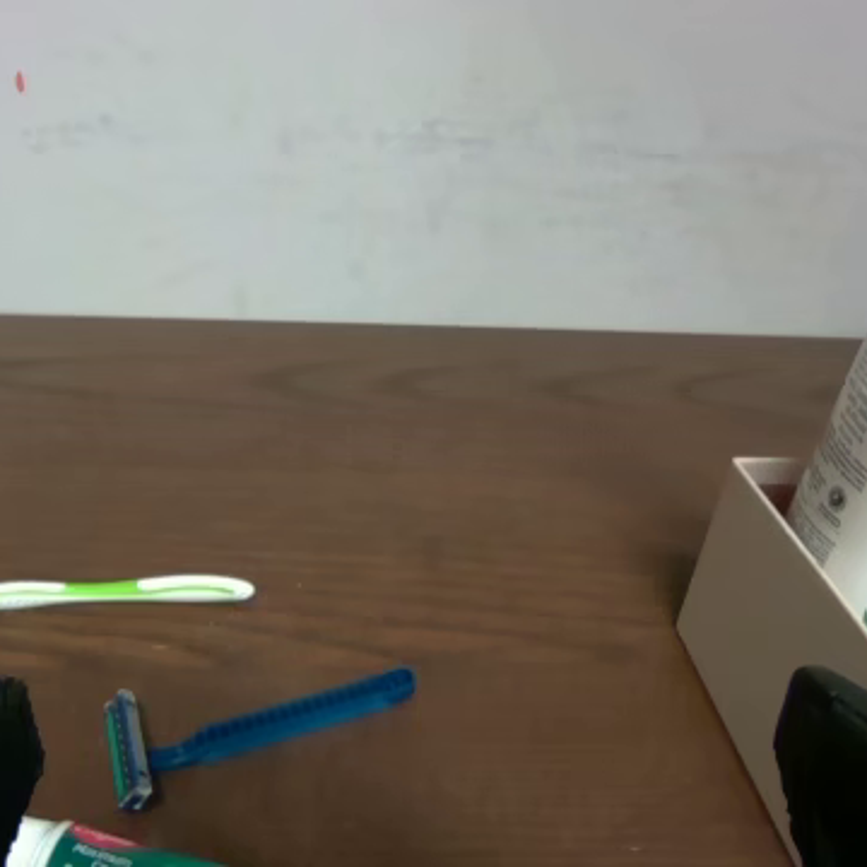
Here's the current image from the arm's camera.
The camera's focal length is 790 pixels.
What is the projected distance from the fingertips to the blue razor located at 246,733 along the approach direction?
0.140 metres.
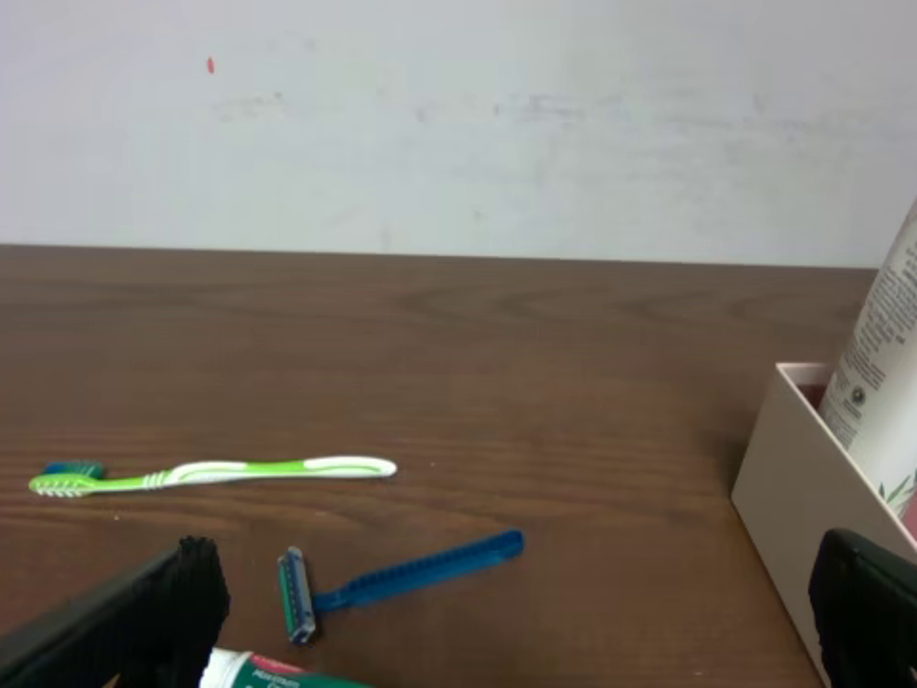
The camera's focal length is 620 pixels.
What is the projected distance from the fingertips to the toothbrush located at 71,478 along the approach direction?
0.193 metres.
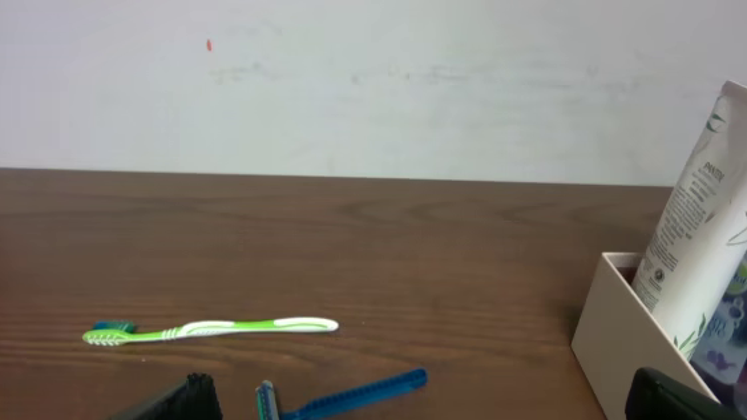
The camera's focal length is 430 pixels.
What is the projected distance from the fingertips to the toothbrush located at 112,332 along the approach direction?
0.193 metres.
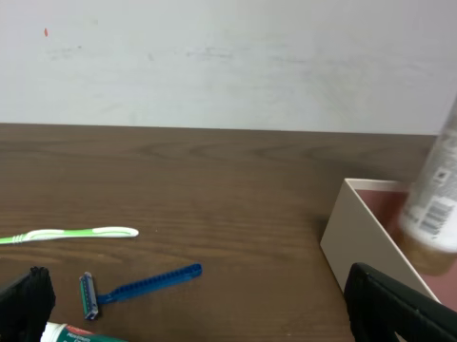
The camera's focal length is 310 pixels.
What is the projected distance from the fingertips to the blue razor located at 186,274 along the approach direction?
0.157 metres.
